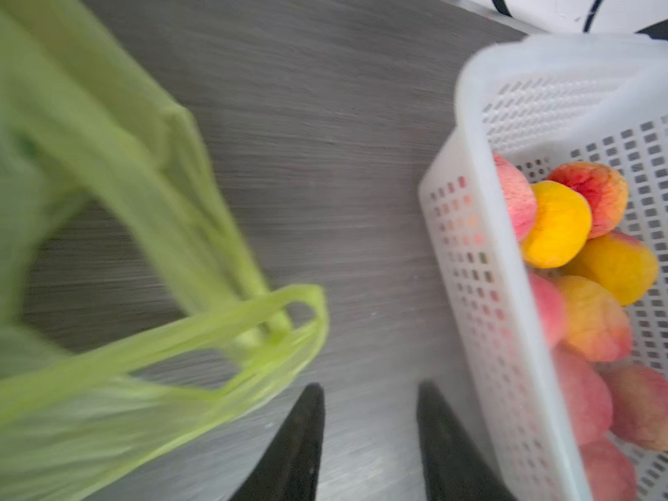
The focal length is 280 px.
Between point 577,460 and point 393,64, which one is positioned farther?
point 393,64

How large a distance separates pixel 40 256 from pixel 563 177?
0.35 m

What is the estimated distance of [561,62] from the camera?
0.451 feet

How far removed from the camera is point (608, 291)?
20.0cm

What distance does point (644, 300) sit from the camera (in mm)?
232

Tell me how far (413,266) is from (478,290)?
52 millimetres

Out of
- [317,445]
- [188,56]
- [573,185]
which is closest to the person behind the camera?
[317,445]

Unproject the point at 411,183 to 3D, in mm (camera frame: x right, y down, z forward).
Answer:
(65, -52, 223)

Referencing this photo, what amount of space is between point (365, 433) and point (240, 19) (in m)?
0.28

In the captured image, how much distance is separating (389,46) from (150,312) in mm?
253

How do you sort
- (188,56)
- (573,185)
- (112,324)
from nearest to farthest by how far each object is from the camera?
1. (112,324)
2. (188,56)
3. (573,185)

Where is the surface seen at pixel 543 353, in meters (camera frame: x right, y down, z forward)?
(0.102, 0.047, 0.127)

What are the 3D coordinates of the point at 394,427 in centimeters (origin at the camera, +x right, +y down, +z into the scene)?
(4.5, 11.9, 20.2)

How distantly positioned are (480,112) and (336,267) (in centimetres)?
12.4

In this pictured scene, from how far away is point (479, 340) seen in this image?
19.8 cm

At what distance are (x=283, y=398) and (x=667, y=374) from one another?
336 millimetres

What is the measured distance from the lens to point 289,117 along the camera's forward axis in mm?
199

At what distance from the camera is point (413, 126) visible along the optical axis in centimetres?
23.0

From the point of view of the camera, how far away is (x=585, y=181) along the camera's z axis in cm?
20.1

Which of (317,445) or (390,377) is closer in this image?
(317,445)

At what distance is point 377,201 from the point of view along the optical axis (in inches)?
8.38

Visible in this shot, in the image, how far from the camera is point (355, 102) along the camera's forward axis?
216 millimetres

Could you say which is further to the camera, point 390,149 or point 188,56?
point 390,149
